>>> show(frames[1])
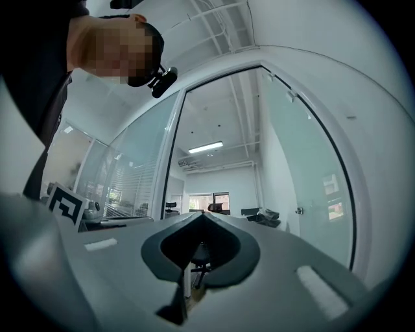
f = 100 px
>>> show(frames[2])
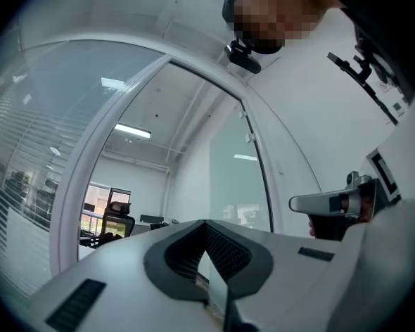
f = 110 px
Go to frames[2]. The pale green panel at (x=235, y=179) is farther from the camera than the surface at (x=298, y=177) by thirty centimetres.
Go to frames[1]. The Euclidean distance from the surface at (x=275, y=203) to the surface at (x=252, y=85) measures three hundred seven centimetres.
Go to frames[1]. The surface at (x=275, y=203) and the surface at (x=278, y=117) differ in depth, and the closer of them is the surface at (x=278, y=117).
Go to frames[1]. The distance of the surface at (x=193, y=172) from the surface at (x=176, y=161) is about one hundred ten centimetres.
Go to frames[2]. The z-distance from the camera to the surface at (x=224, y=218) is one hundred five centimetres.
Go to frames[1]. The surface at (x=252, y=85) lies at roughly one hundred eighty-three centimetres from the camera.
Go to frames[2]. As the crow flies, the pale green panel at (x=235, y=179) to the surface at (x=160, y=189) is three hundred sixty-seven centimetres.
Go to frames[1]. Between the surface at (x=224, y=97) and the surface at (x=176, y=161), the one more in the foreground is the surface at (x=224, y=97).
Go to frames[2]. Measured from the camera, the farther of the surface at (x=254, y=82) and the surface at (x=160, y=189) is the surface at (x=160, y=189).
